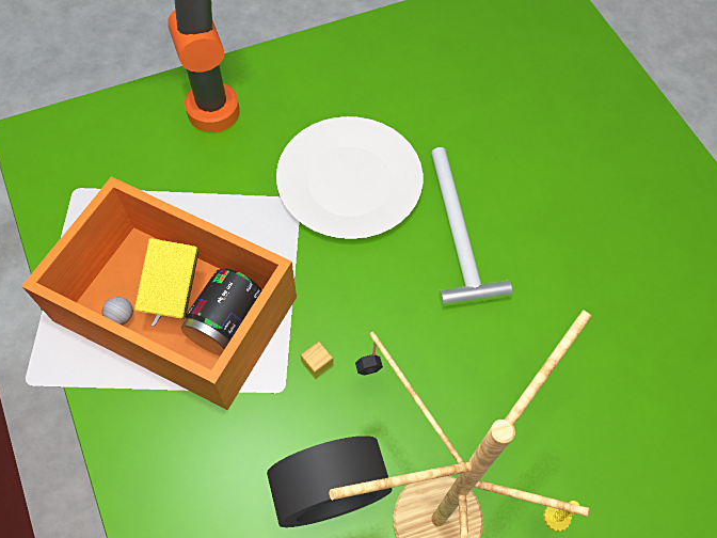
true distance the sponge @ (166,279) to the cube @ (317,360) ... 24.0 cm
distance camera to the sponge @ (166,279) ... 105.3 cm
the jar @ (220,310) range from camera ... 103.8 cm
the cube @ (317,360) camera depth ... 106.5 cm
distance from camera to the point at (385,221) ... 119.3 cm
the point at (248,97) distance to camera ... 132.2 cm
